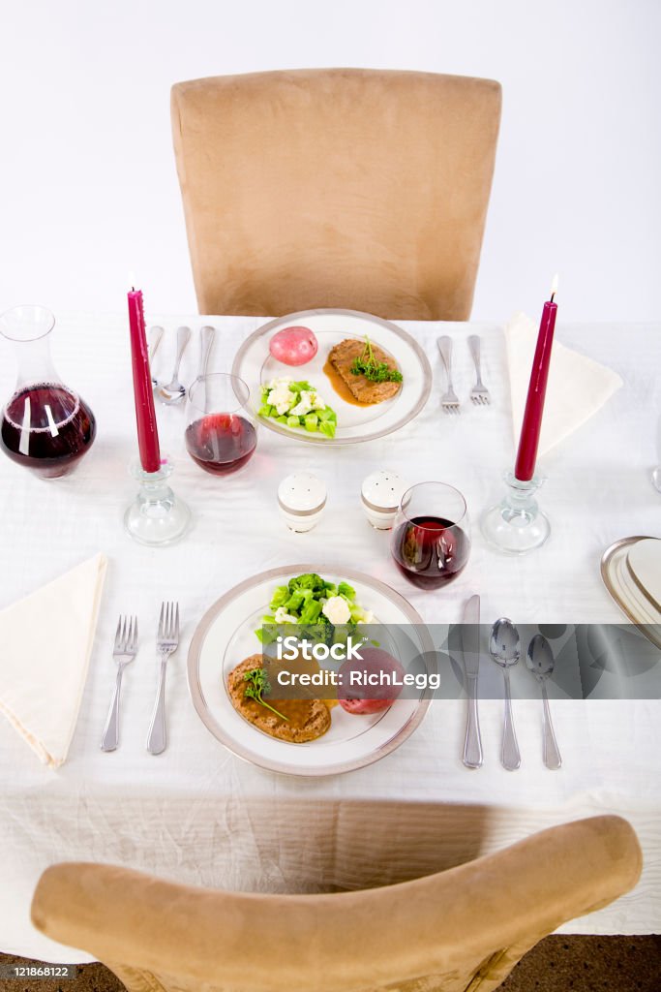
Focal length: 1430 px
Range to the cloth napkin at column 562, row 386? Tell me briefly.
It's 6.3 feet away.
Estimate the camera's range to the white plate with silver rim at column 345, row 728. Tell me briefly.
Depth: 5.1 feet.
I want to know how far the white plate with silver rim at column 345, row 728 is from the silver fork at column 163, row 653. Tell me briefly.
My estimate is 0.7 feet.
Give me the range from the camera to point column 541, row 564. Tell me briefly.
About 5.7 feet.
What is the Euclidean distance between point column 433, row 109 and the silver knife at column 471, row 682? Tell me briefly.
About 3.0 feet.
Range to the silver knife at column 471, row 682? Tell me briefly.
It's 5.3 feet away.
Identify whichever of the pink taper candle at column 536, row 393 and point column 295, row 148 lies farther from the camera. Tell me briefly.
Point column 295, row 148 is further.
